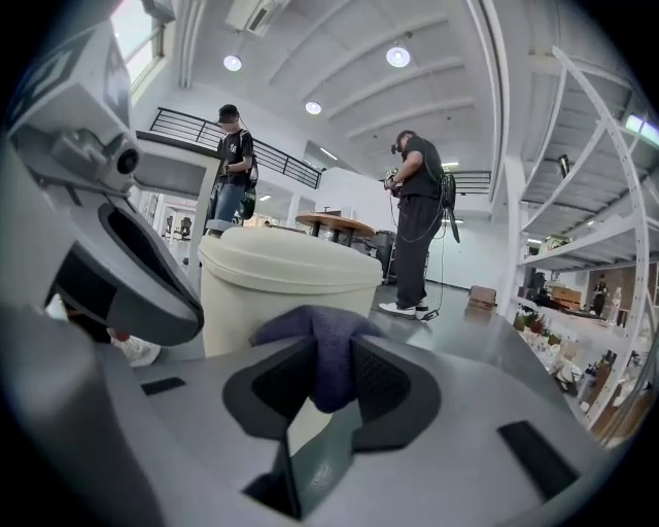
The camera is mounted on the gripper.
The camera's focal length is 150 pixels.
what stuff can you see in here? there's a gripper holding a purple cloth, a cream container with a lid, a round wooden table, two people standing, ceiling lights, black railings and a white metal frame with things behind it.
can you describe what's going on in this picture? it's a wide fisheye view of a bright, high-ceilinged indoor space, with gripper jaws up close holding something dark purple and soft. two people in dark tops and caps are standing further back, and there's white metal shelving or framing on the right.
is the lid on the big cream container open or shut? it looks shut.
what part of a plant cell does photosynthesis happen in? the chloroplasts
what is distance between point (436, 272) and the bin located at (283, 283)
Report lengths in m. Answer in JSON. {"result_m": 5.92}
